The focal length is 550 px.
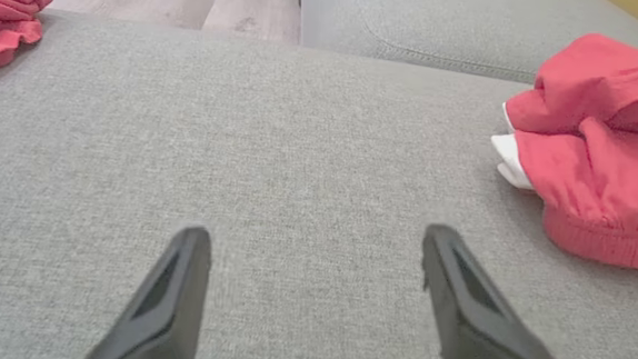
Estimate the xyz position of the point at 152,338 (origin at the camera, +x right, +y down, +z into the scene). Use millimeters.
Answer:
(-24, 23, 77)

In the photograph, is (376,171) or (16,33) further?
(16,33)

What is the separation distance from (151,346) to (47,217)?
0.16 metres

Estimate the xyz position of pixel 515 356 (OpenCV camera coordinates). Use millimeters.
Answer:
(27, 24, 74)

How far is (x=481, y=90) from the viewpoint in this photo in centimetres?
42.4

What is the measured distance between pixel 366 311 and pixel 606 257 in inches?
4.58

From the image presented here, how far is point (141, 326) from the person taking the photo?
0.08 m

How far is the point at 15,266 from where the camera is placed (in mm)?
192

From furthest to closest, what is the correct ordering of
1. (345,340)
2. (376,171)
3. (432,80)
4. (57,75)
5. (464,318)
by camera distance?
(432,80) → (57,75) → (376,171) → (345,340) → (464,318)

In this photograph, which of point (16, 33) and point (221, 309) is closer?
point (221, 309)

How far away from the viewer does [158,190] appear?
23.8cm

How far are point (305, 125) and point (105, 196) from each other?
12.1cm

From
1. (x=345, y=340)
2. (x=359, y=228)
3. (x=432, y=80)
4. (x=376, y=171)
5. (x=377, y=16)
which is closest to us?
(x=345, y=340)

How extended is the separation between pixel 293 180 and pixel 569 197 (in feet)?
0.41

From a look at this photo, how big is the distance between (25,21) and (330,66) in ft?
0.68

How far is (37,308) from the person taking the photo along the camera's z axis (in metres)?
0.18

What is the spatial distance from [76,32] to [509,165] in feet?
1.00

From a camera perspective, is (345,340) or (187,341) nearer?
(187,341)

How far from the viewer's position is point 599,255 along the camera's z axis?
240 mm

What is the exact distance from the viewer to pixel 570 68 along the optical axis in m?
0.31

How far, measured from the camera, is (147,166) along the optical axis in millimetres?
251

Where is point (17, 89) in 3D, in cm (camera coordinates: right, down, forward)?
(-16.4, -4.9, 29.3)

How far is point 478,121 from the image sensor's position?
354 millimetres
